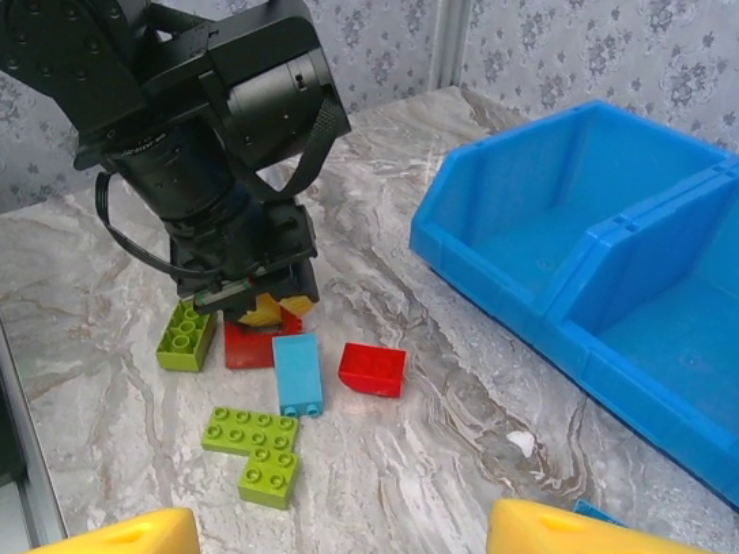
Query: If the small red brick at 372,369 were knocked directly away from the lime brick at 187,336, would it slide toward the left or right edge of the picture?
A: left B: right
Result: B
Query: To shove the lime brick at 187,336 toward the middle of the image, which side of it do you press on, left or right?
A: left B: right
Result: A
